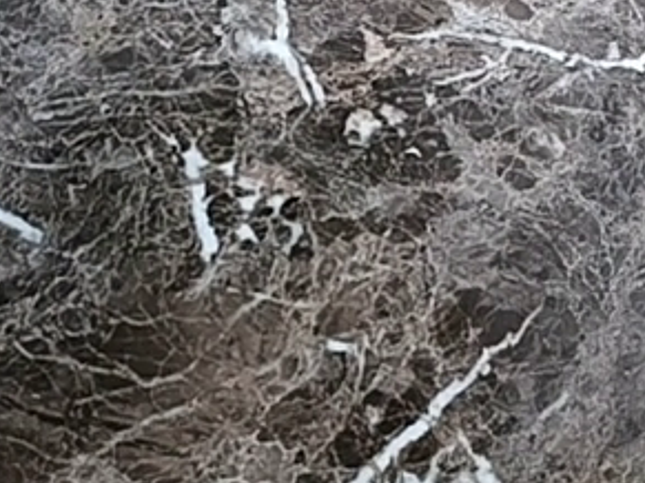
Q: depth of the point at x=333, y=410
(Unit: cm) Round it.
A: about 25 cm
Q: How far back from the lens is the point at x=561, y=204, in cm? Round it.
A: about 31 cm
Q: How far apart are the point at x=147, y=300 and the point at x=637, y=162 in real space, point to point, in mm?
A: about 233 mm
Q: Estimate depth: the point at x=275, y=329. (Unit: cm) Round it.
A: about 25 cm
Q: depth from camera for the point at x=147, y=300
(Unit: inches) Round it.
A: about 9 in
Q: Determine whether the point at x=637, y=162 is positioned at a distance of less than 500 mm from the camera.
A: yes
